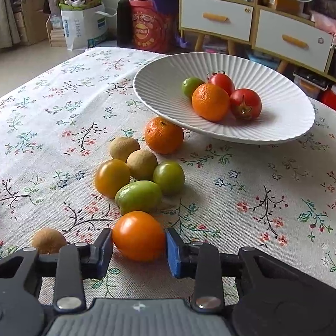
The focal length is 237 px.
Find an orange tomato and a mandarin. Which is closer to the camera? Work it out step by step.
Orange tomato: at (139, 233), depth ≈ 12.7 cm
Mandarin: at (210, 102), depth ≈ 22.3 cm
Depths: 12.7 < 22.3
Answer: orange tomato
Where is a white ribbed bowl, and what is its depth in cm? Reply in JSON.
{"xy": [159, 97], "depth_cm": 24.4}
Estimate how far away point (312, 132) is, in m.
0.250
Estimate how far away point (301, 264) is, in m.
0.142
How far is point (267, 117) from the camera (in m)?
0.231
